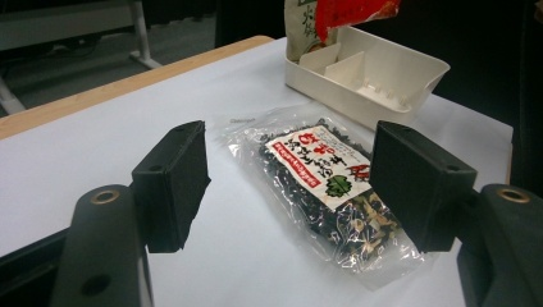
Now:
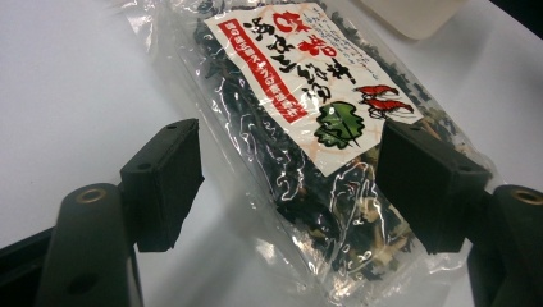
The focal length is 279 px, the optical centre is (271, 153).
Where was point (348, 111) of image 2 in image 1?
[343, 179]
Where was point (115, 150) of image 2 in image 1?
[231, 208]
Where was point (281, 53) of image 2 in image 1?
[304, 155]
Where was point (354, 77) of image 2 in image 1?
[345, 162]
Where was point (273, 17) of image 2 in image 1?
[298, 137]
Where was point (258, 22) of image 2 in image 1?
[291, 141]
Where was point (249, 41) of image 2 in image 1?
[287, 151]
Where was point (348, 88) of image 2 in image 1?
[342, 168]
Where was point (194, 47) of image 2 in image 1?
[261, 158]
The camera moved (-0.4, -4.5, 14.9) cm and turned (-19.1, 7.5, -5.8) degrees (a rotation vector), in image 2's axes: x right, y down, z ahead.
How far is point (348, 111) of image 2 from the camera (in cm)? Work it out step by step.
In image 1: (343, 179)
Lens distortion: small
Corrected for the turn = (343, 179) rotated by (19.1, -7.5, 5.8) degrees = (308, 91)
Parallax in x = 308 - 348 = -40 px
Pixels from centre = 308 - 271 = 37 px
Depth = (focal length * move right - pixels from centre * move ahead) / parallax = (279 * (-0.4) - 37 * 14.9) / (-40) = (-111.6 - 551.3) / (-40) = -662.9 / (-40) = 16.6 cm
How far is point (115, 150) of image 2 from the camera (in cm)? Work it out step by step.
In image 1: (231, 208)
Lens distortion: small
Corrected for the turn = (231, 208) rotated by (19.1, -7.5, 5.8) degrees = (192, 108)
Parallax in x = 192 - 115 = 77 px
Pixels from centre = 192 - 271 = -79 px
Depth = (focal length * move right - pixels from centre * move ahead) / parallax = (279 * (-0.4) - (-79) * 14.9) / 77 = (-111.6 - (-1177.1)) / 77 = 1065.5 / 77 = 13.8 cm
